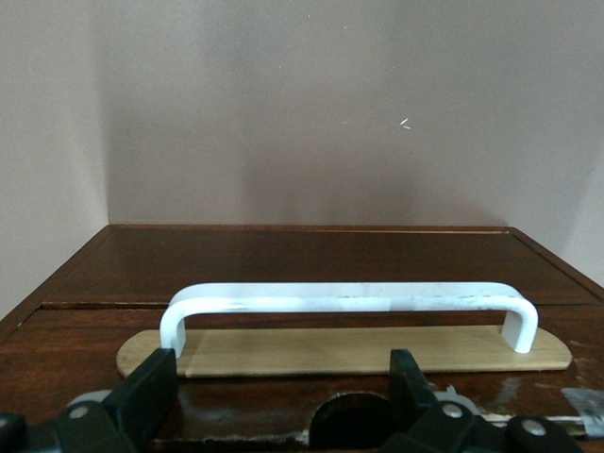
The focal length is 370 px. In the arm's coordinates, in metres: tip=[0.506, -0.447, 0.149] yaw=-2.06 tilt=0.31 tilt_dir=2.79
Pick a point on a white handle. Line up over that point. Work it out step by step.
White handle: pixel (206, 297)
Spot straight below the gripper: (282, 368)
Error right in the picture ≈ -0.029 m
Error up in the picture ≈ 0.038 m
Picture right, in the arm's axes = (cos(yaw), sin(yaw)) = (cos(-2.06), sin(-2.06)) = (-0.470, -0.883)
Picture up, in the arm's axes = (-sin(yaw), cos(yaw)) = (0.883, -0.470)
Move = error right × picture right + error up × picture up = -0.029 × (-0.470, -0.883) + 0.038 × (0.883, -0.470) = (0.047, 0.008) m
Goal = tip + move = (0.506, -0.447) + (0.047, 0.008) = (0.553, -0.439) m
Distance to move = √(0.047² + 0.008²) = 0.048 m
Lined up to begin with (within 0.02 m)? 0.048 ≥ 0.02, so no
